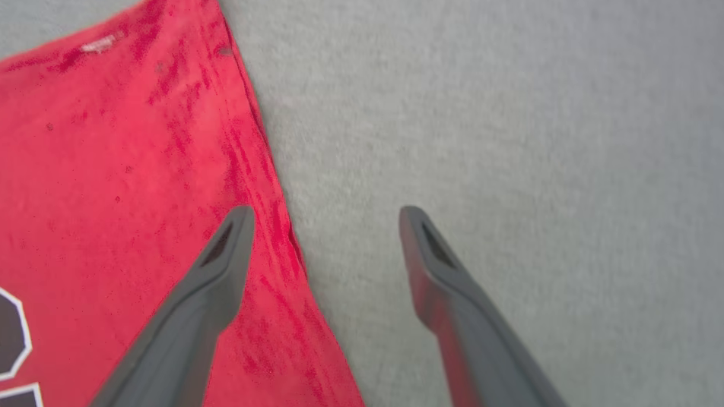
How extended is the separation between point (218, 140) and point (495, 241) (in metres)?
0.166

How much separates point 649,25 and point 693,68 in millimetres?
41

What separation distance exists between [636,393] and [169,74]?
313mm

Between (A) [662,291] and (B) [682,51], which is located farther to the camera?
(B) [682,51]

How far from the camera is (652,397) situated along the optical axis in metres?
0.202

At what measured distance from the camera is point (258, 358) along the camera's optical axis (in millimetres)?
188

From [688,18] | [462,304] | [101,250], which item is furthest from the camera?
[688,18]

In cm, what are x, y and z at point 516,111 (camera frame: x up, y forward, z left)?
(5.7, 23.5, -9.3)

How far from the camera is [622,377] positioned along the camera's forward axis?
0.204m

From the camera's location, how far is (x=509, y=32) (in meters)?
0.252

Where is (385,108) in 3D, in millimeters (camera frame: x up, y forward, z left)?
(57, 225, -14)

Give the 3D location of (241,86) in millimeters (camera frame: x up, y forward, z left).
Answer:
(71, 215, 73)

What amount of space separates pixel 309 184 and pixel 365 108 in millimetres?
58

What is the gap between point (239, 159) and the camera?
20.6 centimetres

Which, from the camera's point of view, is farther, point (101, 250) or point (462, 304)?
point (101, 250)

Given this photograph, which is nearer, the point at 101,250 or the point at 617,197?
the point at 101,250

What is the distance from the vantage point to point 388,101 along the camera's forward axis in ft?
0.744

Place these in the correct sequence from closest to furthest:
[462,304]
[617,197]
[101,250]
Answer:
1. [462,304]
2. [101,250]
3. [617,197]

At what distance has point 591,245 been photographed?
8.65 inches

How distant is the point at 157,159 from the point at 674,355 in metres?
0.303

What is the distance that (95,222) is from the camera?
19.3 cm

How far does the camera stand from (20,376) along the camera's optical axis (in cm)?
17.4

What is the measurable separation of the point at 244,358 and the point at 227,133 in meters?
0.124
